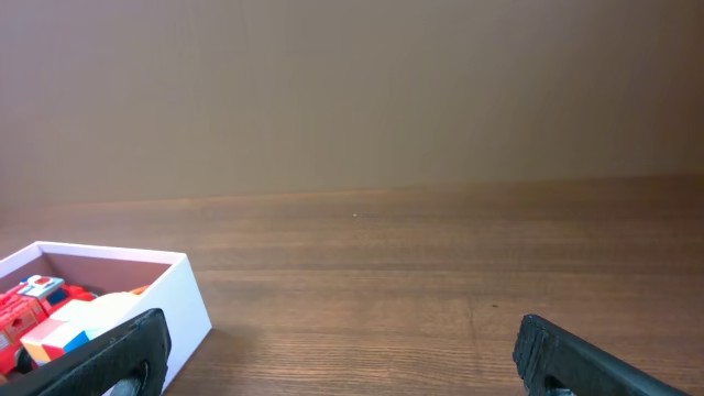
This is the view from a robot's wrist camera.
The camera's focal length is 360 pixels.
Measured at the fingertips, my distance to the red toy is 36.6 centimeters.
